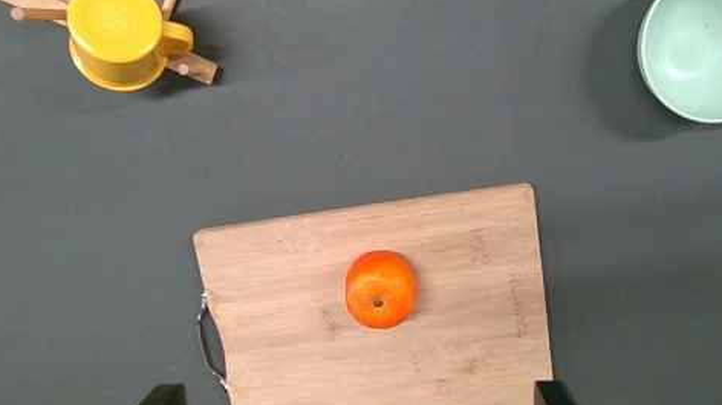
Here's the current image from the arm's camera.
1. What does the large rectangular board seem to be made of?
It seems to be made of wood or bamboo.
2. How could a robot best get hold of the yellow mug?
Grip it by its handle.
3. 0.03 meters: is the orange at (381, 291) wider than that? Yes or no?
Yes
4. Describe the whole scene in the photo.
A single orange fruit sits on a cutting board with a metal handle, on a dark grey surface. A yellow mug rests on a wooden rack at the top left, and a pale green bowl is partly visible at the top right. Dark gripper tips show at the bottom edge.
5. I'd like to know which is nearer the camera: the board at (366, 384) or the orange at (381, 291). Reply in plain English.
Going with the orange.
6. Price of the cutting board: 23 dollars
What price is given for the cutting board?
The cutting board's price is 23 dollars.
